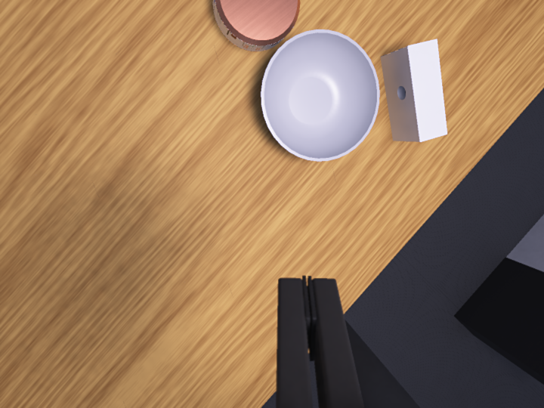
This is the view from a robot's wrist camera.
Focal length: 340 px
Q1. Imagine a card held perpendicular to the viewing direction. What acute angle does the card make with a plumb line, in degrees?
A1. About 72 deg.

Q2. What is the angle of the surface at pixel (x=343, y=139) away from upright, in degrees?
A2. About 35 deg.

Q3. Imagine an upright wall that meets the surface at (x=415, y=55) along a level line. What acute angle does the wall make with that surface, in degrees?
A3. About 90 deg.

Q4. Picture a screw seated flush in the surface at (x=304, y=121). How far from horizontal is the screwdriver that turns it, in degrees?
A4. About 89 deg.

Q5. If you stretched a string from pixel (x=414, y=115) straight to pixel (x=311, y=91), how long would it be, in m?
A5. About 0.117 meters.

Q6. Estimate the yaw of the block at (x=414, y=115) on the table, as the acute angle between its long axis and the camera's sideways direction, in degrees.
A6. About 76 deg.

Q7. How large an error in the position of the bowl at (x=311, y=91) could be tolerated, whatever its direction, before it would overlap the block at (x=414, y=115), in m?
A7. About 0.032 meters.

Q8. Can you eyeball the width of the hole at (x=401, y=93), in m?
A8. About 0.016 meters.

